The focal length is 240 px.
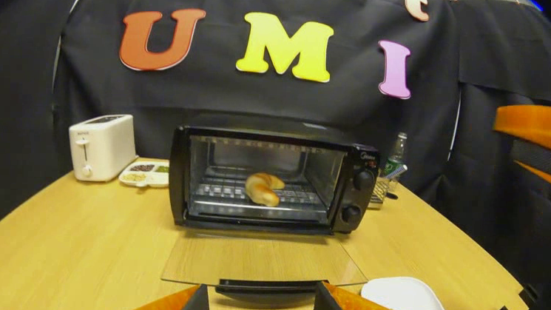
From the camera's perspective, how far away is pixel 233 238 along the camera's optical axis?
1.139ft

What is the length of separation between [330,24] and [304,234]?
2.649ft

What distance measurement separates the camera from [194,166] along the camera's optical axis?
0.372m

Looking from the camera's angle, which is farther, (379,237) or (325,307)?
(379,237)

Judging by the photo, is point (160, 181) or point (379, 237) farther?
point (160, 181)

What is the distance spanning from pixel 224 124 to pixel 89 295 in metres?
0.335

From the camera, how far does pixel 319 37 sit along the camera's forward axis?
2.432ft

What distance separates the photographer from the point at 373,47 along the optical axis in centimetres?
77.0

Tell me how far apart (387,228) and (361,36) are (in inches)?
30.22

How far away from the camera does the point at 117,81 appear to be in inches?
25.86

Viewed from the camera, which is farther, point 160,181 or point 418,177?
point 418,177

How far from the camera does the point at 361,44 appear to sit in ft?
2.504

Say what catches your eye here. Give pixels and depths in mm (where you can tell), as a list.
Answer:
- white toaster (102, 146): 434 mm
- lowered glass door (259, 257)
- snack tray (146, 173): 513 mm
- electric oven (271, 176): 436 mm
- wooden tabletop (78, 249): 233 mm

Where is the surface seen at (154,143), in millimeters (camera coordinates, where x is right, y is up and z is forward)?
(-412, 56, 740)

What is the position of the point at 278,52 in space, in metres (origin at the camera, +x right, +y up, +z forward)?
(0.013, 0.398, 0.739)

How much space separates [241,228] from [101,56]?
2.713 feet

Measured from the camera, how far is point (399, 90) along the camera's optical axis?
0.819 metres

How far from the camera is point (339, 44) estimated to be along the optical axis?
2.480ft
